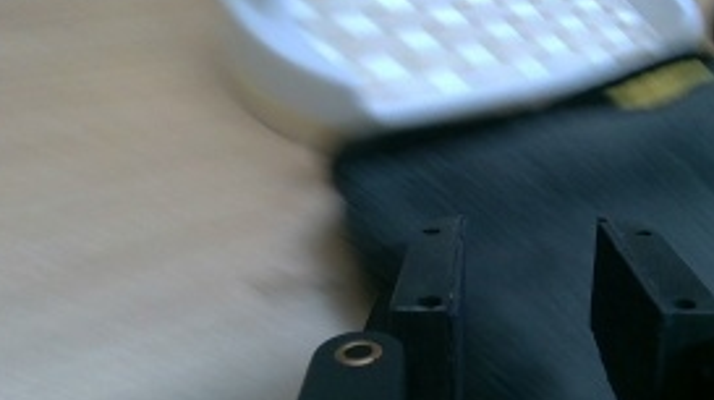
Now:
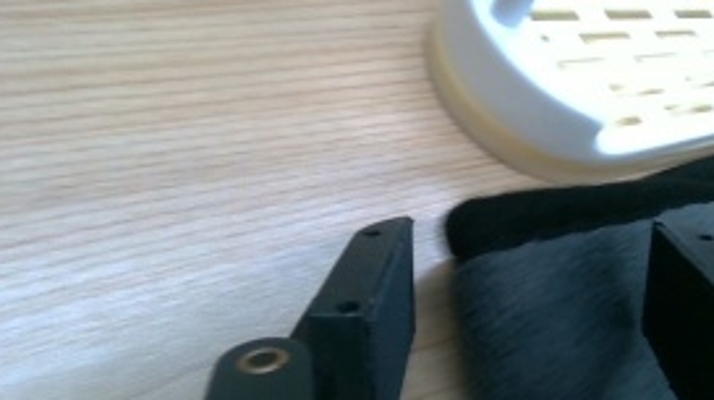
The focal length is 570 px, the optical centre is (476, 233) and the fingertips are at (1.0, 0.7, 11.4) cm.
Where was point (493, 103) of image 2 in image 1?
[263, 82]
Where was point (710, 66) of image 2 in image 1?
[513, 30]
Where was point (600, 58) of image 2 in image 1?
[381, 31]
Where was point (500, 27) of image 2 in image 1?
[254, 10]
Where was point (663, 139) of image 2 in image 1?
[441, 95]
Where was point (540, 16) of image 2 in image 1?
out of view
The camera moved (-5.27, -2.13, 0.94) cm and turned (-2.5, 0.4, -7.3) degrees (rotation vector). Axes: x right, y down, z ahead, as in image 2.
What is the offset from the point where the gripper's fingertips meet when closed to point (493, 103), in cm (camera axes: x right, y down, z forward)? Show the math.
In image 1: (263, 82)
Lens distortion: small
Without the rotation = (263, 82) rotated by (2.5, -0.4, 7.3) degrees = (278, 28)
Disparity in x = 278 − 493 = -215 px
Pixels from centre = 278 − 476 = -198 px
Depth = (focal length × move right − pixels from centre × move ahead) ÷ disparity = (570 × (-5.27) − (-198) × 0.94) ÷ (-215) = (-3003.9 − (-186.12)) ÷ (-215) = -2817.78 ÷ (-215) = 13.1 cm
Right of the camera = (x − centre x) × depth ÷ focal length = (493 − 476) × 13.1 ÷ 570 = 0.4 cm
Down from the camera = (y − centre y) × depth ÷ focal length = (103 − 233) × 13.1 ÷ 570 = -3.0 cm
Offset = (right, down, depth) − fingertips = (0.4, -3.0, 13.1) − (1.0, 0.7, 11.4) = (-0.6, -3.7, 1.7) cm
Between the fingers? no
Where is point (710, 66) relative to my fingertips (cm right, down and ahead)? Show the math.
In image 1: (513, 30)
Lens distortion: small
Without the rotation = (513, 30) rotated by (2.5, -0.4, 7.3) degrees = (537, 8)
Disparity in x = 537 − 710 = -173 px
Pixels from centre = 537 − 476 = 61 px
Depth = (focal length × move right − pixels from centre × move ahead) ÷ disparity = (570 × (-5.27) − 61 × 0.94) ÷ (-173) = (-3003.9 − 57.34) ÷ (-173) = -3061.24 ÷ (-173) = 17.7 cm
Right of the camera = (x − centre x) × depth ÷ focal length = (710 − 476) × 17.7 ÷ 570 = 7.3 cm
Down from the camera = (y − centre y) × depth ÷ focal length = (66 − 233) × 17.7 ÷ 570 = -5.2 cm
Offset = (right, down, depth) − fingertips = (7.3, -5.2, 17.7) − (1.0, 0.7, 11.4) = (6.3, -5.9, 6.3) cm
Between the fingers? no
